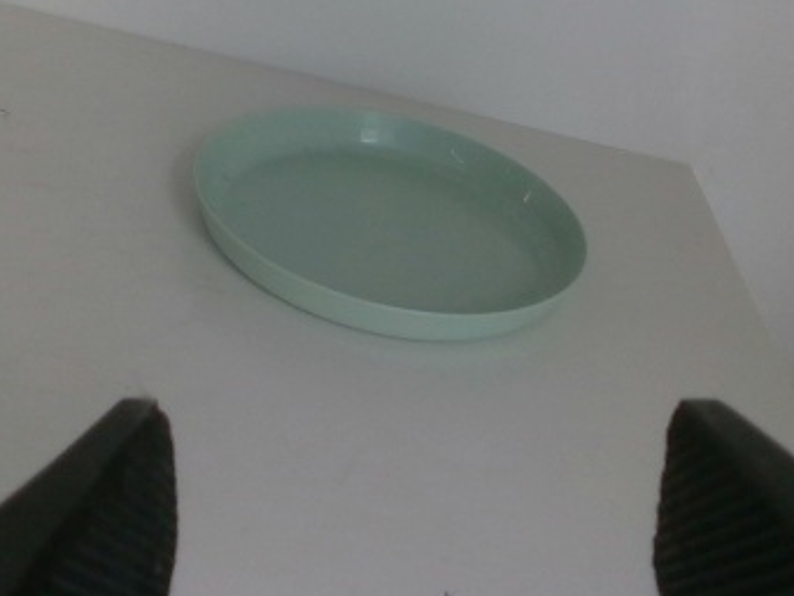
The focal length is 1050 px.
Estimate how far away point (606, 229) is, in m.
0.56
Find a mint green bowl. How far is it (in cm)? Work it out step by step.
Position in the image: (373, 213)
Opposite edges: (195, 172), (576, 276)
Apparent span = √((576 - 195)² + (276 - 172)²) = 395 px
Real span ≈ 18.2 cm
Distance from the camera = focal length × real span / apparent span = 1050 × 18.2 / 395 = 48.4 cm
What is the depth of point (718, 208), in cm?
68.5
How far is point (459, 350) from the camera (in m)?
0.43
